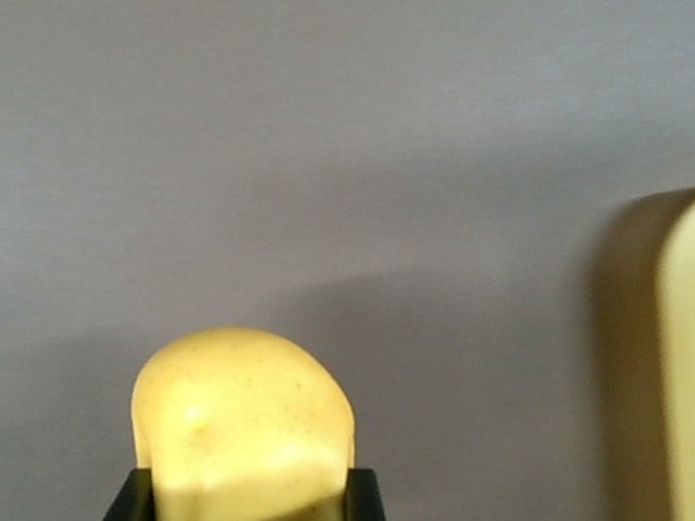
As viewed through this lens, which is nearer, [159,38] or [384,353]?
[159,38]

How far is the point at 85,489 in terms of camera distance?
0.246 m

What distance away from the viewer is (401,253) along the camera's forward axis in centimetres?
25.9

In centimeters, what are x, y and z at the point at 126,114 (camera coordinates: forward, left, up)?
(24.0, 8.1, 5.4)

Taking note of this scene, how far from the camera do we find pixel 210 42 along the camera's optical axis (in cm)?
24.3

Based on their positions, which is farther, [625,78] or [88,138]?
[625,78]

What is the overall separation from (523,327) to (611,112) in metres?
0.090

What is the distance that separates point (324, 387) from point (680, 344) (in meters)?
0.157

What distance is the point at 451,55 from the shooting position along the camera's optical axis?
10.11 inches

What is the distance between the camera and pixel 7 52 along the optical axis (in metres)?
0.233

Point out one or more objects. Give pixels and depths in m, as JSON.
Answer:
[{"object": "potato", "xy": [241, 466], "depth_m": 0.142}]

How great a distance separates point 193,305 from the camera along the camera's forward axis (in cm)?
24.8

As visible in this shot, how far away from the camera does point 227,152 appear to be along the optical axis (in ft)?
0.810

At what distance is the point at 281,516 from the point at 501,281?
15.1cm

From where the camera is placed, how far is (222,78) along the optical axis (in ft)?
0.803

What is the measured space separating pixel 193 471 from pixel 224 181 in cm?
13.2

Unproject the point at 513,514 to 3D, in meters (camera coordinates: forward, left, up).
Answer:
(0.273, -0.067, -0.104)
